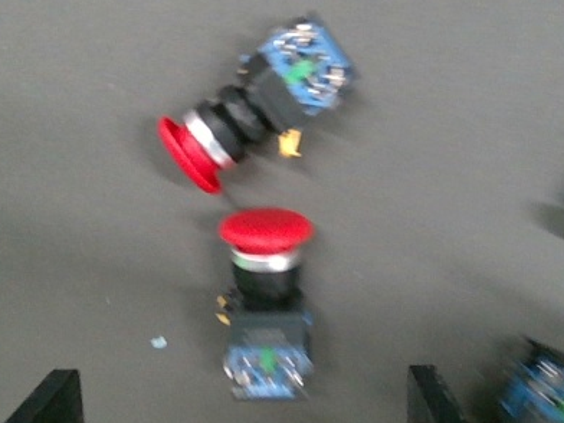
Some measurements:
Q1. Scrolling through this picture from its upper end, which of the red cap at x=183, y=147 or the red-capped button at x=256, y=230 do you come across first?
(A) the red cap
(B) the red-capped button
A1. (A) the red cap

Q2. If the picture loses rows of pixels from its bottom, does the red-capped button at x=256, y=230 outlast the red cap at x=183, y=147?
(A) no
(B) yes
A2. (A) no

